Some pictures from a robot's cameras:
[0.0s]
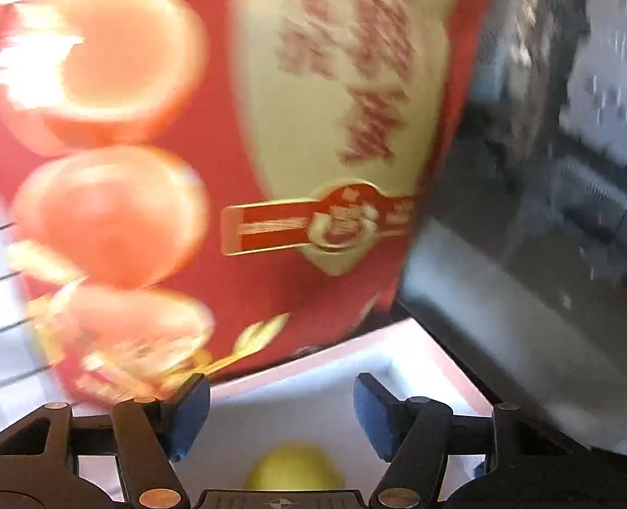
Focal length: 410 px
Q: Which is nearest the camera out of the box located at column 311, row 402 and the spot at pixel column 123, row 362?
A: the spot at pixel column 123, row 362
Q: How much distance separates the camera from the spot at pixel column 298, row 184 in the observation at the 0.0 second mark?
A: 19 cm
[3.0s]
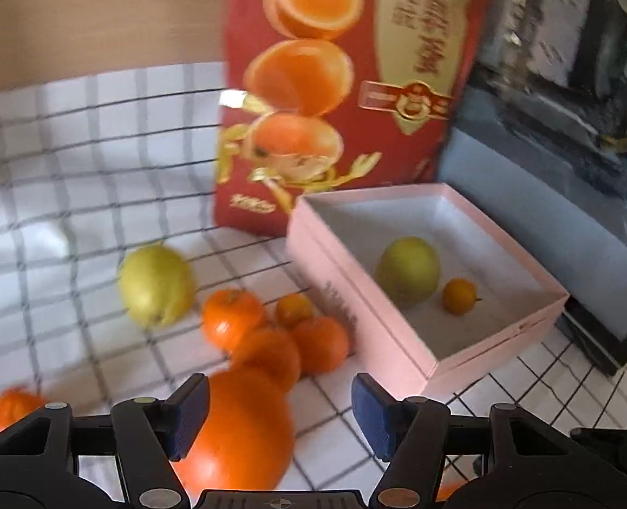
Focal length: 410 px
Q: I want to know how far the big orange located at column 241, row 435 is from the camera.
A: 18 cm
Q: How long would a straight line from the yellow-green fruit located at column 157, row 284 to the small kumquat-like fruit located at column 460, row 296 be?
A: 26 cm
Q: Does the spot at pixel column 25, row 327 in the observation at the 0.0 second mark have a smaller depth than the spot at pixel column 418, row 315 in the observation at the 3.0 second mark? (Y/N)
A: Y
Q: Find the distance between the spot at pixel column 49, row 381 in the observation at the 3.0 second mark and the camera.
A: 23 cm
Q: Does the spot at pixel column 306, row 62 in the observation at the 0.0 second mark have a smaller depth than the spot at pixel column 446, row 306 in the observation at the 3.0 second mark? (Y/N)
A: Y
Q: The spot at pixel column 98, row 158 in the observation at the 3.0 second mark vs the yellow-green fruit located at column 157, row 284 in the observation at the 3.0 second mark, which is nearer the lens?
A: the yellow-green fruit located at column 157, row 284 in the observation at the 3.0 second mark
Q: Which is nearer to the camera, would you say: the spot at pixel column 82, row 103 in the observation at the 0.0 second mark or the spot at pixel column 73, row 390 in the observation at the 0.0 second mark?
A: the spot at pixel column 82, row 103 in the observation at the 0.0 second mark
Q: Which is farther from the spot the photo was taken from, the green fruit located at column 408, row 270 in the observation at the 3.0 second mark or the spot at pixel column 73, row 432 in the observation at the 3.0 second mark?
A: the green fruit located at column 408, row 270 in the observation at the 3.0 second mark
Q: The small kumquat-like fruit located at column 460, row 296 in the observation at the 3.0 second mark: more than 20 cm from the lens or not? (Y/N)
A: Y
